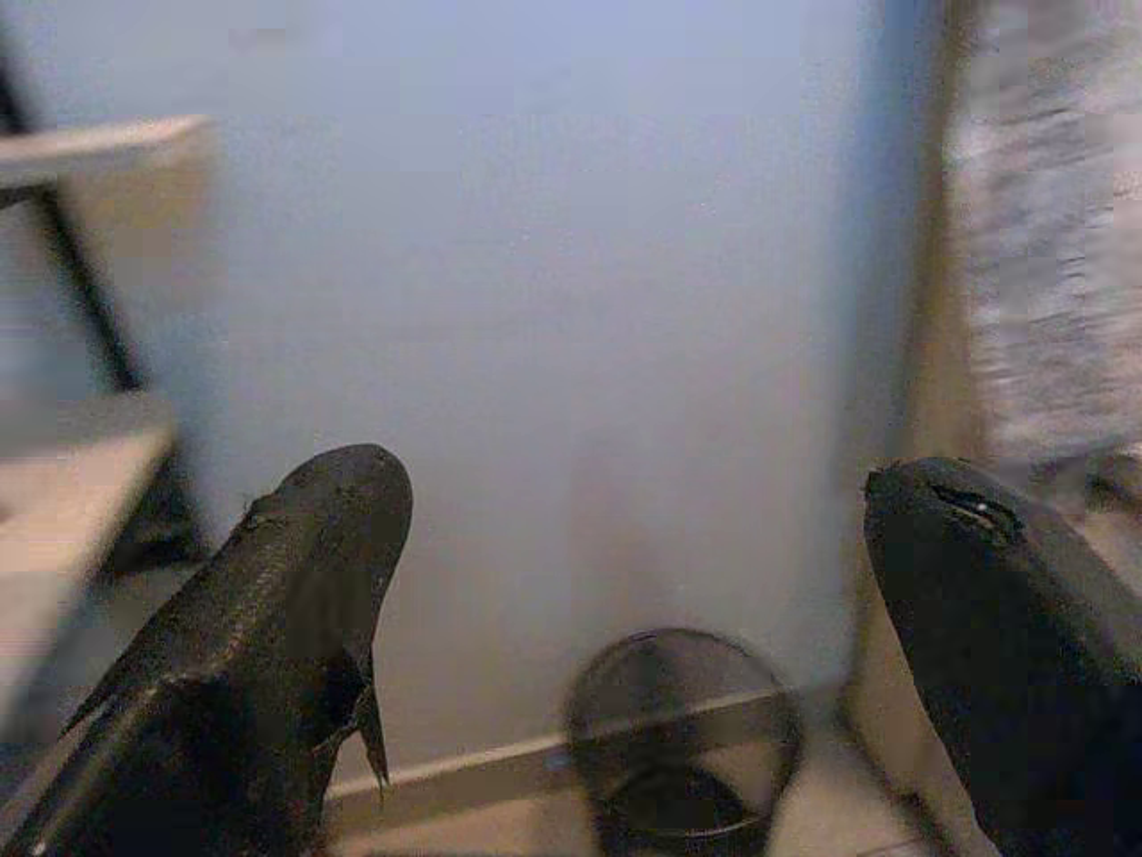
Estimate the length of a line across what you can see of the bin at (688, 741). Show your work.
Actual span: about 28.3 cm
Edge pixels: (566, 741), (800, 741)
Span in the image = 800 - 566 = 234 px
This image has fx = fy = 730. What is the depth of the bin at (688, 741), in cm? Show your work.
Depth = focal length * actual span / span in the image = 730 * 28.3 / 234 = 88.3 cm
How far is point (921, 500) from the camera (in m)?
0.084
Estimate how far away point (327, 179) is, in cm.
57.4
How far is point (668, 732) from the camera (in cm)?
93.8
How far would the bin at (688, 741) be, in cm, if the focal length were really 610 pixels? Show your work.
Depth = focal length * actual span / span in the image = 610 * 28.3 / 234 = 73.8 cm
